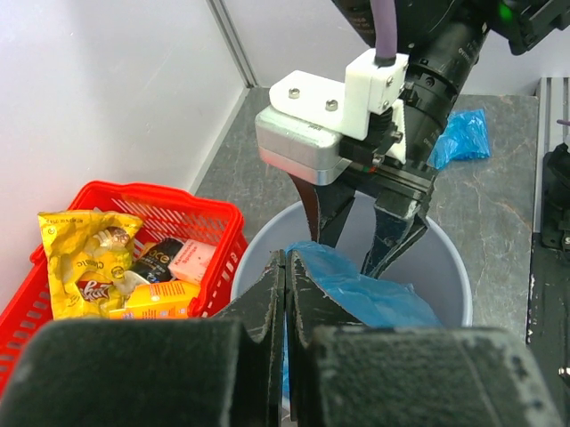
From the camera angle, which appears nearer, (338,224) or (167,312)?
(338,224)

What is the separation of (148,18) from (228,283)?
1.821 feet

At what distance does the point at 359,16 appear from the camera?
0.583ft

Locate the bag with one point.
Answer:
(383, 298)

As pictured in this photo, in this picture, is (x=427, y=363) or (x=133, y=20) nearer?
(x=427, y=363)

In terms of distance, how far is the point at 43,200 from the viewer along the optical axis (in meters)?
0.563

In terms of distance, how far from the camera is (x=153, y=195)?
54.8 centimetres

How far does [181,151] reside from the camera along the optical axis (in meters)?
0.837

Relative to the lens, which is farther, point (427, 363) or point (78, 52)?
point (78, 52)

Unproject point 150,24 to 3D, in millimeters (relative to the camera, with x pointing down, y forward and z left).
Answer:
(-382, 693, 281)

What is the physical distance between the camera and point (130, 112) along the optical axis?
2.260ft

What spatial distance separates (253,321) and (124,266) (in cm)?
64.5

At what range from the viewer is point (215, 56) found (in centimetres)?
88.6

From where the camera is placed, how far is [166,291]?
1.861 feet

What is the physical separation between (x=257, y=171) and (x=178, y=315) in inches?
15.64

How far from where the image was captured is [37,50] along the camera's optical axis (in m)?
0.521

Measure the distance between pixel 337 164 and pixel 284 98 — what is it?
3.8 cm

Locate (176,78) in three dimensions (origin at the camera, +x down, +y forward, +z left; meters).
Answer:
(-0.307, 0.783, 0.256)
